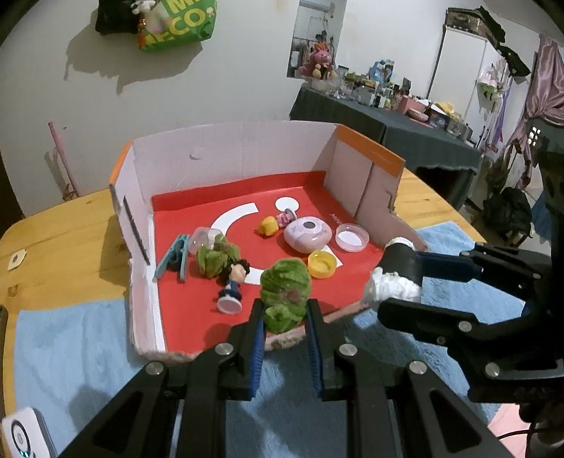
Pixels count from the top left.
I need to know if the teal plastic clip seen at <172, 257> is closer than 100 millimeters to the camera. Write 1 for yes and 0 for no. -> 0
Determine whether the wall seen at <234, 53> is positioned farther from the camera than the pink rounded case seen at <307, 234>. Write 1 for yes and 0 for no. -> 1
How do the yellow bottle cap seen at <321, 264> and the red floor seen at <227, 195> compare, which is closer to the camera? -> the yellow bottle cap
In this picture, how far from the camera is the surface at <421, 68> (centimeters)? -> 135.3 centimeters
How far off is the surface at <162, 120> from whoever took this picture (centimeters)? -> 109.0 centimeters
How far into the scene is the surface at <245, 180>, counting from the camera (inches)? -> 12.4 inches
